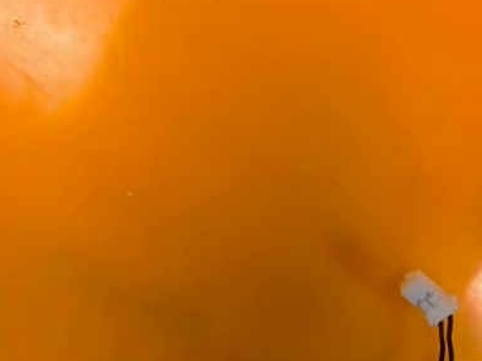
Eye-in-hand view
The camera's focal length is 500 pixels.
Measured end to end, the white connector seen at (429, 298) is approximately 1.0 centimetres.
